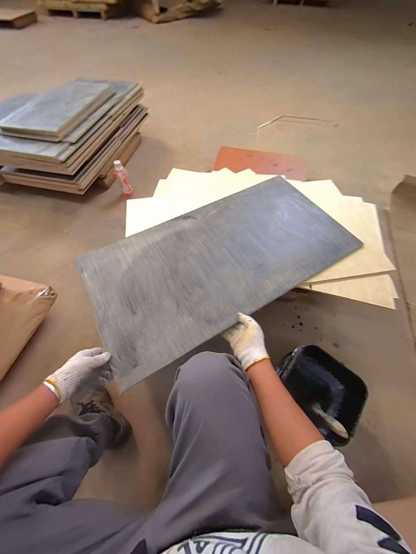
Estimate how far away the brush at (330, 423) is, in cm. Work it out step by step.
Opposite edges: (312, 405), (348, 438)
Real size across the view ≈ 14.6 cm
Apparent size = √((348 - 312)² + (438 - 405)²) = 49 px
Focal length ≈ 200 px
Depth = focal length · real size / apparent size = 200 · 14.6 / 49 = 59.6 cm
